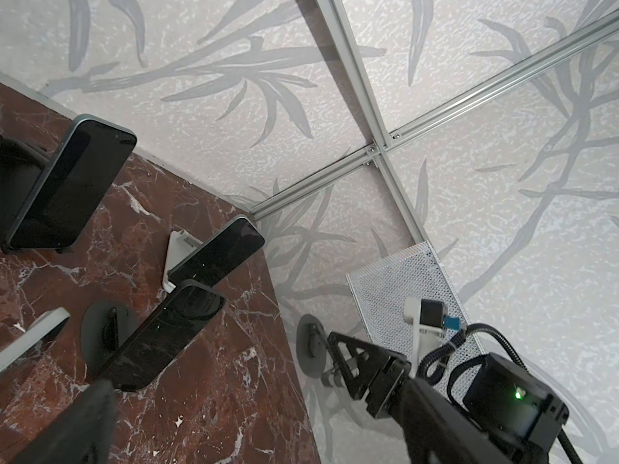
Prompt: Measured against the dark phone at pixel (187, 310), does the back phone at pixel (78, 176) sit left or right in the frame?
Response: left

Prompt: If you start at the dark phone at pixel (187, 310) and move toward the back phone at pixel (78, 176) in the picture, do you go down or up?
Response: up

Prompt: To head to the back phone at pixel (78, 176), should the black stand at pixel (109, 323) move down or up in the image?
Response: up

